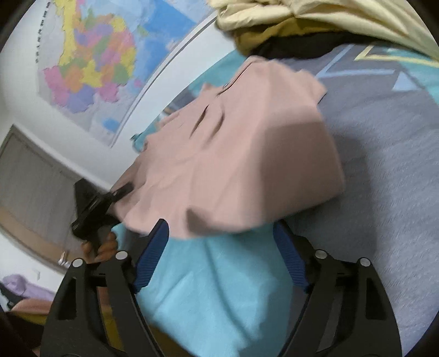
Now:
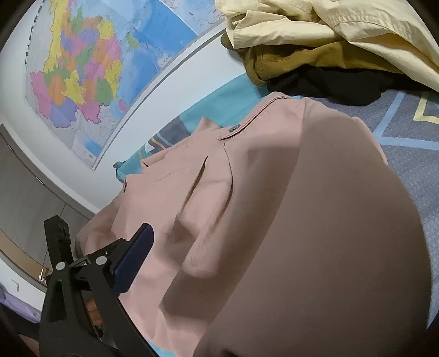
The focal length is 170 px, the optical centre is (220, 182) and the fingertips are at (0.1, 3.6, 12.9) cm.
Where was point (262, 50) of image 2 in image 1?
[242, 31]
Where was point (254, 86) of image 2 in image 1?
[243, 56]
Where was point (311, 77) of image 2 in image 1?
[280, 44]
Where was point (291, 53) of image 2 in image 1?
[265, 29]
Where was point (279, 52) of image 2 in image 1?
[256, 30]
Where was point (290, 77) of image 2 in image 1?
[264, 47]
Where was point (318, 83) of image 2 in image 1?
[285, 47]
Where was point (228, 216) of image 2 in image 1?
[220, 133]
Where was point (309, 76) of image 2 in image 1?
[279, 44]
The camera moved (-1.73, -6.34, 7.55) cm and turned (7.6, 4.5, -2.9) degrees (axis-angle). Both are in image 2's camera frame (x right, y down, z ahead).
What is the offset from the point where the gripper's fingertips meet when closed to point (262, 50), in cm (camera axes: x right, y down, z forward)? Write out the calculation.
In image 1: (242, 31)
Lens distortion: too large to triangulate
Depth ≈ 15.9 cm
Right of the camera ≈ 5.2 cm
Down from the camera ≈ -16.4 cm
Offset = (right, down, depth) - fingertips = (5.2, -16.4, 15.9) - (0.1, 3.6, 12.9) = (5.1, -20.0, 3.0) cm
Would closing now pinch that exact spot? no
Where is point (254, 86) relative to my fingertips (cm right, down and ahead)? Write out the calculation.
In image 1: (243, 56)
Lens distortion: too large to triangulate
Depth ≈ 25.7 cm
Right of the camera ≈ 5.9 cm
Down from the camera ≈ -16.6 cm
Offset = (right, down, depth) - fingertips = (5.9, -16.6, 25.7) - (0.1, 3.6, 12.9) = (5.8, -20.2, 12.8) cm
Would closing now pinch that exact spot? no
